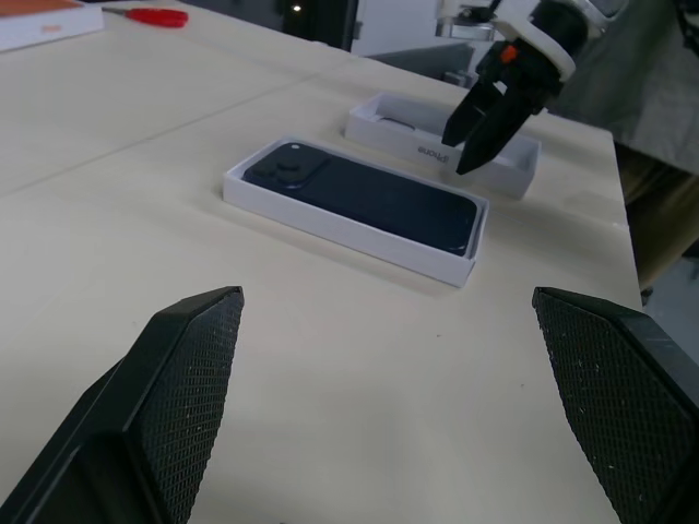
Report the point-to-point distance between the point at 375,128 and the point at 384,252. (in m) No need to be exact. Digits only. -> 0.18
Estimate depth: the point at 384,252. (in m) No need to be exact. Digits only. -> 0.27
Can you tell how far the point at 577,355 is from the camera, in m? No need to be exact. Digits only. -> 0.08
Guess how far the point at 616,443 is from the lens. (in m) No need to be exact. Digits only. -> 0.07
Which is the far one, the point at 421,87 or the point at 375,128? -> point at 421,87
Please verify whether the lens is less than 0.6 m from the point at 66,185. Write 1 for yes and 0 for no. -> 1
Give me the depth of the point at 225,224. (in m) No need to be exact. Digits only. -> 0.27
